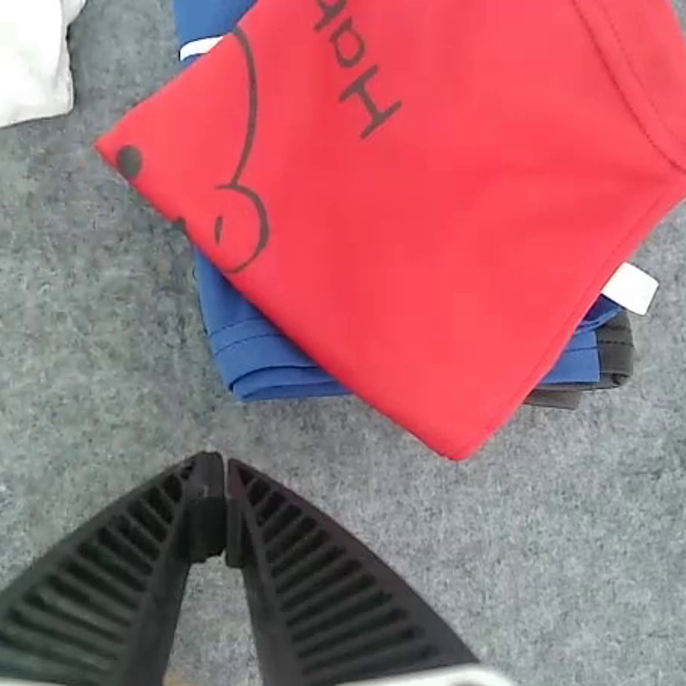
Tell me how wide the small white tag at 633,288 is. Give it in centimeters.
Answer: Approx. 1.6 centimeters
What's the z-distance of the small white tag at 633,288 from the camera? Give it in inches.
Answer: Approx. 8.8 inches
